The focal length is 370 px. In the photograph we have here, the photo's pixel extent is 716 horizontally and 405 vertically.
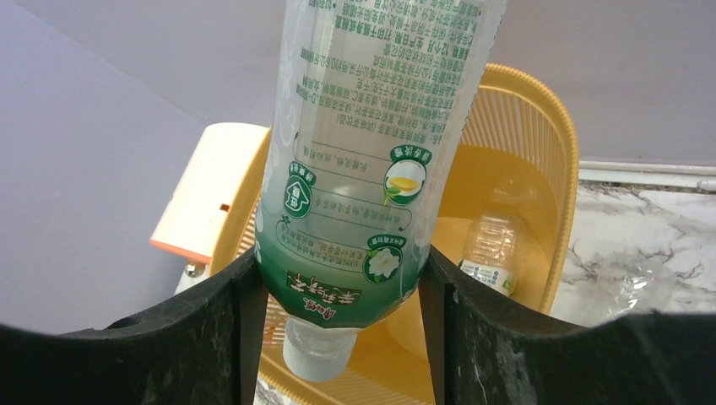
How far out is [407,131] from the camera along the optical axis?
0.311 feet

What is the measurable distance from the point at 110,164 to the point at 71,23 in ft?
0.770

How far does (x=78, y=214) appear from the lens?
64.0 centimetres

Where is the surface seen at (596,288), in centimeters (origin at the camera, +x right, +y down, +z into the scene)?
(27.3, 9.6, 42.0)

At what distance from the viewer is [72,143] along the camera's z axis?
62.0cm

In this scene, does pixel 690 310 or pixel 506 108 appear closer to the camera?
pixel 506 108

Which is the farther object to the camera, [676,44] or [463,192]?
[463,192]

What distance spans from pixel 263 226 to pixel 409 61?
0.066m

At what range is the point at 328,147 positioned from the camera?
9.7cm

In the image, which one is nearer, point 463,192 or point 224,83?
point 463,192

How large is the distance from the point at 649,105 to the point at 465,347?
0.413 meters

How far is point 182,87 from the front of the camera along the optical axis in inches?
25.95

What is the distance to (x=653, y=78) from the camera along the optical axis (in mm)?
331

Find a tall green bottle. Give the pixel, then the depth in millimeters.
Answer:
(371, 168), 98 millimeters

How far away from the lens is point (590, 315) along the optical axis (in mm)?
413

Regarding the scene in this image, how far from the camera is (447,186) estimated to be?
423 mm

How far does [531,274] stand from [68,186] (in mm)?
742

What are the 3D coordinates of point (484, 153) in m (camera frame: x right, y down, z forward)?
(0.115, -0.048, 0.340)
